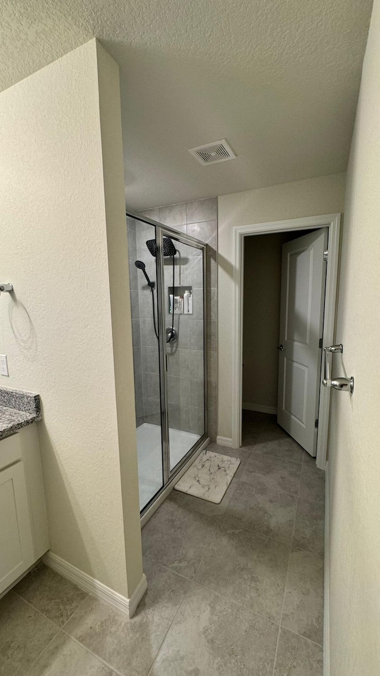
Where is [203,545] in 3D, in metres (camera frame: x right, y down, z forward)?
(0.08, 1.23, 1.64)

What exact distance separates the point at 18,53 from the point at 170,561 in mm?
2408

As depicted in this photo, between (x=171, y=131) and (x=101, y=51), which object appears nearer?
(x=101, y=51)

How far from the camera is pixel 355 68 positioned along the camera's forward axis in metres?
1.10

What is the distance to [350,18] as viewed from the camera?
2.97 feet

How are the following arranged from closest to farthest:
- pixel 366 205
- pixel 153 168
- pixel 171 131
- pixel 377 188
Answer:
1. pixel 377 188
2. pixel 366 205
3. pixel 171 131
4. pixel 153 168

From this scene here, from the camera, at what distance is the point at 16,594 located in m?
1.39

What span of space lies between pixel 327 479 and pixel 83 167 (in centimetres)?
241

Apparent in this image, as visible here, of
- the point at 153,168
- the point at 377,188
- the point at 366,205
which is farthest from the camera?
the point at 153,168

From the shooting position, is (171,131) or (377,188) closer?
(377,188)

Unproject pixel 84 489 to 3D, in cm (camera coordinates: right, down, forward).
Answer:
(-50, 71, 130)

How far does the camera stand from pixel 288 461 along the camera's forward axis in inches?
96.8

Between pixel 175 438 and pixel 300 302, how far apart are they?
1.71m

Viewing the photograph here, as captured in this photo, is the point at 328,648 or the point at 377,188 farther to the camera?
the point at 328,648

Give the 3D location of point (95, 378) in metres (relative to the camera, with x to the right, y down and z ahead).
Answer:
(-0.39, 0.17, 1.15)

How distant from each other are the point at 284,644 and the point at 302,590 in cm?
27

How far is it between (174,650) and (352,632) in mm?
943

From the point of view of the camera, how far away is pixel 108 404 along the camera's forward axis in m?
1.14

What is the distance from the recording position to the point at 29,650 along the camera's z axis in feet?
3.80

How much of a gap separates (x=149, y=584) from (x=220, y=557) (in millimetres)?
405

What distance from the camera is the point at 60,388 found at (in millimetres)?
1273

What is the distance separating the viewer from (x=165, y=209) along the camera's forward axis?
2.65 metres

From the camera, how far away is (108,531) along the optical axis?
126 cm
